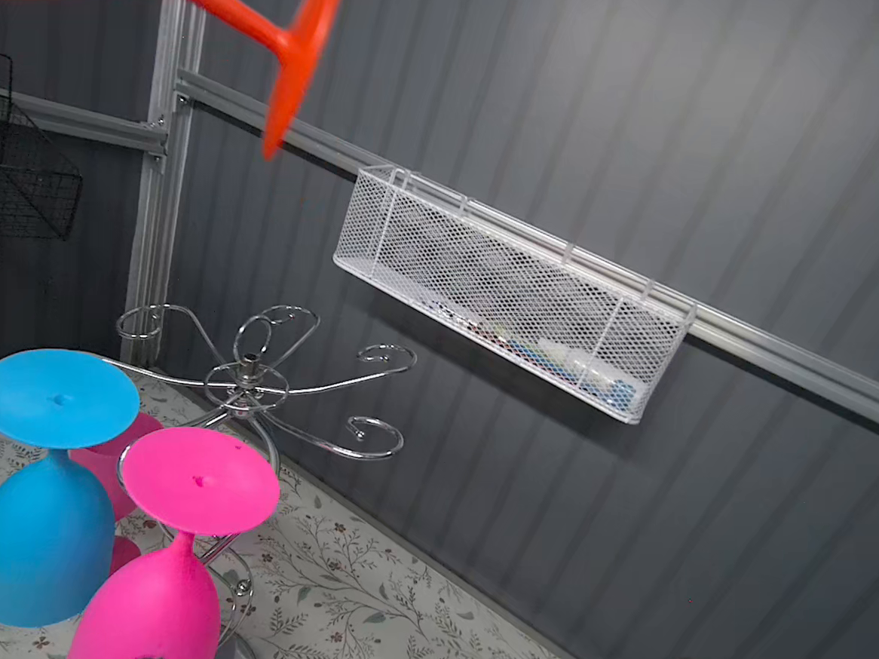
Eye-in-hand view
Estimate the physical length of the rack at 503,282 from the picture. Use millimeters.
That's around 379 millimeters.

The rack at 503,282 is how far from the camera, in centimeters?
Depth: 53.8 centimeters.

